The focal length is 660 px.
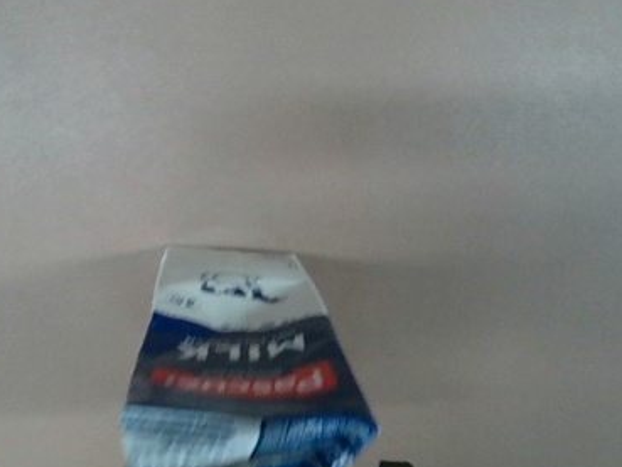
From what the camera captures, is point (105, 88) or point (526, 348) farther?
point (526, 348)

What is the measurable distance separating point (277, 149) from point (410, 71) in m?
0.080

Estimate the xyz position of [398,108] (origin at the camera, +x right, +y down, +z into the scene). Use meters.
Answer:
(0.045, -0.065, 0.355)

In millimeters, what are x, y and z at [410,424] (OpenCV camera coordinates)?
(57, 112, 389)

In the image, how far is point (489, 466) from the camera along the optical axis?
0.401m

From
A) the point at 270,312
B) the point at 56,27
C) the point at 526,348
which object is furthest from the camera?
the point at 526,348

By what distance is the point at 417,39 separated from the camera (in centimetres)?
35.0

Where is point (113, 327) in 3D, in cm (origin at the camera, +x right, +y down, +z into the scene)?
(-11.1, 5.3, 35.5)

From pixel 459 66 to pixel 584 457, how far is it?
0.243 m

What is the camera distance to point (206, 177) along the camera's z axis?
348 millimetres

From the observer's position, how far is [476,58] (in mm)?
356

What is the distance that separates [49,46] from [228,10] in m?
0.094

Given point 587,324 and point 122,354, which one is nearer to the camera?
point 122,354

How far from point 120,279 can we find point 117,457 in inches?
4.29

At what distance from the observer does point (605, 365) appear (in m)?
0.398

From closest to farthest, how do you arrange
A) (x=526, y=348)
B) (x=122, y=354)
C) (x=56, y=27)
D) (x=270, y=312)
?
1. (x=270, y=312)
2. (x=56, y=27)
3. (x=122, y=354)
4. (x=526, y=348)

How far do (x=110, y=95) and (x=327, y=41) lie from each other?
0.116 metres

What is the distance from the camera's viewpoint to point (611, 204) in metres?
0.381

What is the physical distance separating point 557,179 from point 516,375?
0.372 feet

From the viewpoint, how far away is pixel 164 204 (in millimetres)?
347

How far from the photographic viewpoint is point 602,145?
1.227ft

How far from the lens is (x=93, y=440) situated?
0.365 metres

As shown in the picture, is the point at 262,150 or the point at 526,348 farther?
the point at 526,348
